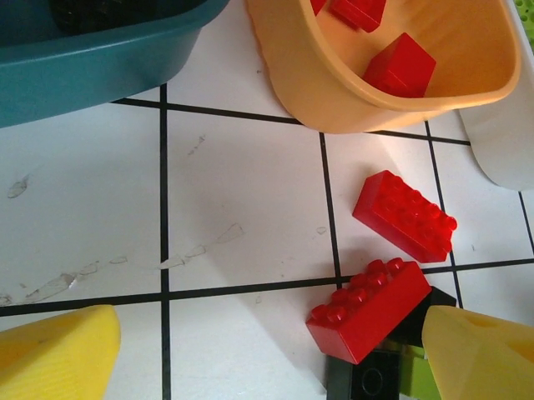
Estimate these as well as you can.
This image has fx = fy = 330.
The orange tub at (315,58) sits 11.9 cm from the gripper's fingertips.
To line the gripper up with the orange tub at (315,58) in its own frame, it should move 2.1 cm right and 6.4 cm up.
